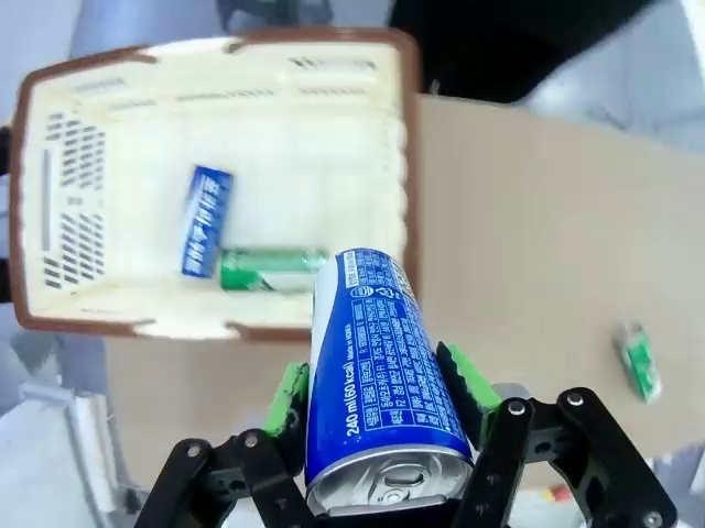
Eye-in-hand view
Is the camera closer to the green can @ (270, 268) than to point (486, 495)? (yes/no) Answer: no
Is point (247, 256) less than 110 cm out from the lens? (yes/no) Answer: yes
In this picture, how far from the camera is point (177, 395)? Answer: 20.1 in
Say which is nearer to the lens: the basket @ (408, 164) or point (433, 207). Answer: the basket @ (408, 164)
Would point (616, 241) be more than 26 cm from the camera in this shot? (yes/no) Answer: yes
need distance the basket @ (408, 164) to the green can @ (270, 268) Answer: 8.7 in
